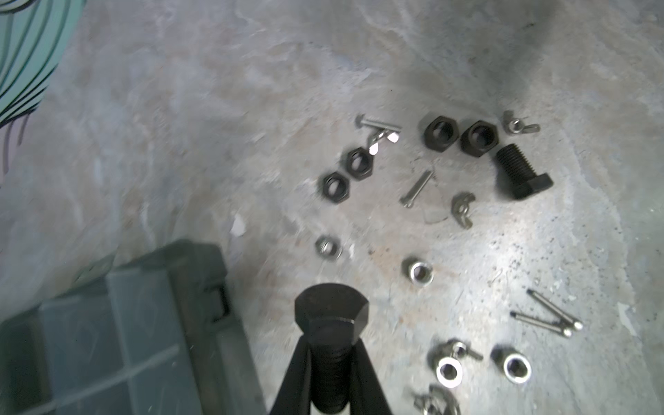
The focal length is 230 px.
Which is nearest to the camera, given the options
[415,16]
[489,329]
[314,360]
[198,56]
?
[314,360]

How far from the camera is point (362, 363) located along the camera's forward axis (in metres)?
0.076

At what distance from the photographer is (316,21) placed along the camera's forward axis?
223 mm

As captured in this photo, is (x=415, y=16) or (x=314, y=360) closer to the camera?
(x=314, y=360)

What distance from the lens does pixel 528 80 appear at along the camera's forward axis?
7.45 inches

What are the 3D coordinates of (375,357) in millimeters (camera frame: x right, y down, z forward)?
(39, 118, 198)

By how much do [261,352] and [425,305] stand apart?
15.1 centimetres

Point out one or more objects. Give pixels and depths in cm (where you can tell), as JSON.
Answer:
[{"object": "black hex bolt", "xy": [332, 313]}, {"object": "grey-olive organiser box", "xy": [201, 287], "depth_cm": 17.5}]

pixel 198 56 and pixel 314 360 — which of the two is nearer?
pixel 314 360

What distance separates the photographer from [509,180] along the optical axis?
185 mm

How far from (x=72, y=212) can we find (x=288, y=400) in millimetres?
340

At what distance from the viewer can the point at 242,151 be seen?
0.747ft

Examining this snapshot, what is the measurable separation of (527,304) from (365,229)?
135mm

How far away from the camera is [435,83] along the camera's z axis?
0.201 m

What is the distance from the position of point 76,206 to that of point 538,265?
45.3cm

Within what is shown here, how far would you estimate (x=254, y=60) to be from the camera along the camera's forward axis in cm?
23.2

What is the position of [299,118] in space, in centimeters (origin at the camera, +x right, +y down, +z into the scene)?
(-2.8, -8.0, 22.0)

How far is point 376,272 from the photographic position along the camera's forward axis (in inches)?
7.93
